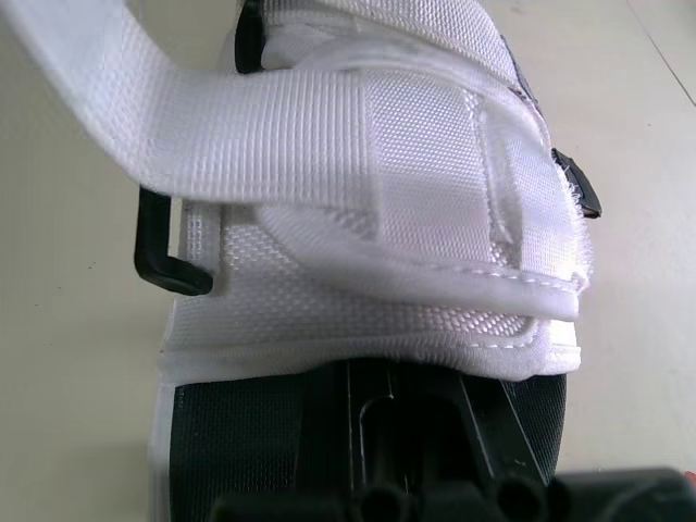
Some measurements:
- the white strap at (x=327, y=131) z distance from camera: 6.6 centimetres
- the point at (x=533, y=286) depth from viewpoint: 6.9 centimetres
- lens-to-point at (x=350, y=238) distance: 6.3 centimetres
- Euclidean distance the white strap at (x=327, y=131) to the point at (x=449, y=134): 2.2 centimetres
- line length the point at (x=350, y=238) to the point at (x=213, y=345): 3.3 centimetres
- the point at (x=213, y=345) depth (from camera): 7.6 centimetres
